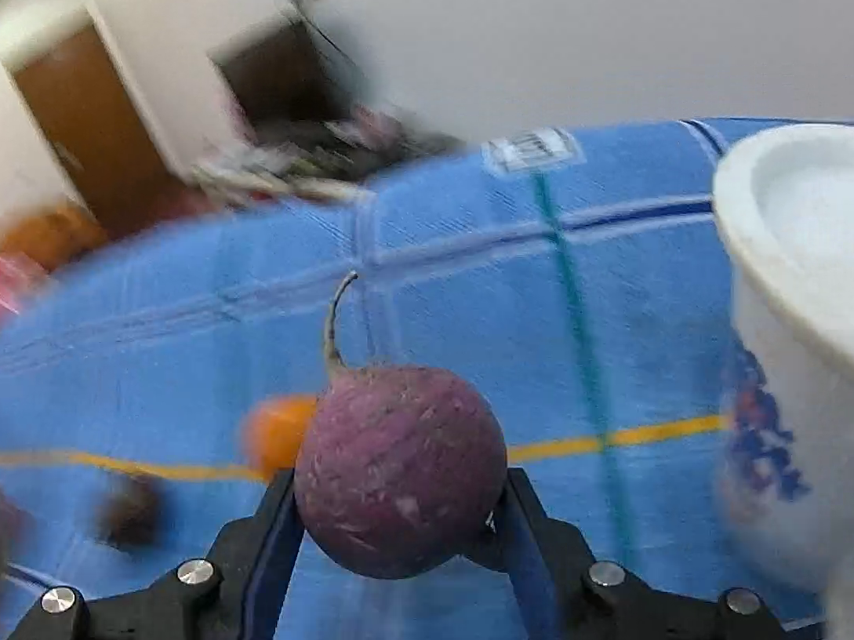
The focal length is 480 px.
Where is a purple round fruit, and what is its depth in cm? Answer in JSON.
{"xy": [401, 460], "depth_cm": 9.0}
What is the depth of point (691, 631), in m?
0.060
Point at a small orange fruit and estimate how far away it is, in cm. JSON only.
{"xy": [275, 425], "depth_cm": 16.1}
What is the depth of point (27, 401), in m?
0.266
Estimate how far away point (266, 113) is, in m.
1.787
